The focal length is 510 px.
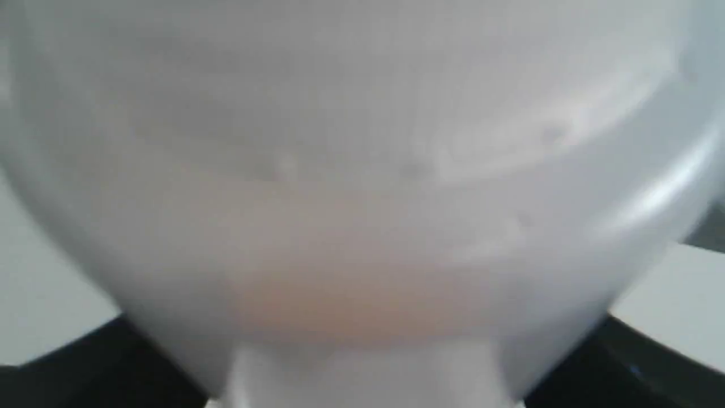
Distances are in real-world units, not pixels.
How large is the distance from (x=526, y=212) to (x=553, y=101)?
6.1 centimetres

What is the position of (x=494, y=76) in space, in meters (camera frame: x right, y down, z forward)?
(0.061, -0.053, 0.235)

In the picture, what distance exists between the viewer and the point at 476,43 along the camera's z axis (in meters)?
0.238

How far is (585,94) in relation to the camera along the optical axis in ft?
0.778

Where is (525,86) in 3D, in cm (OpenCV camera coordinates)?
(7.5, -4.9, 23.5)

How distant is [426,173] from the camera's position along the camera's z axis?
0.705 ft

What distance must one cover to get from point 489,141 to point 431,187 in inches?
1.40

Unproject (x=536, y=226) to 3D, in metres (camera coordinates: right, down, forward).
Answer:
(0.069, 0.014, 0.204)

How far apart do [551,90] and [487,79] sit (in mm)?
30

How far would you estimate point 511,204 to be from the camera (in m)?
0.209

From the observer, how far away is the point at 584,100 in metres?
0.236

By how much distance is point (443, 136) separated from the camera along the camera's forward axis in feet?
0.730

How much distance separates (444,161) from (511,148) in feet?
0.102

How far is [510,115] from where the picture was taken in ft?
0.753

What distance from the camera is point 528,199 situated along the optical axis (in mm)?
210

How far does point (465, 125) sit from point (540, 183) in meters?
0.041

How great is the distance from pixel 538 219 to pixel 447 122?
0.057 meters

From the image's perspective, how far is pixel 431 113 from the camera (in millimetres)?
226
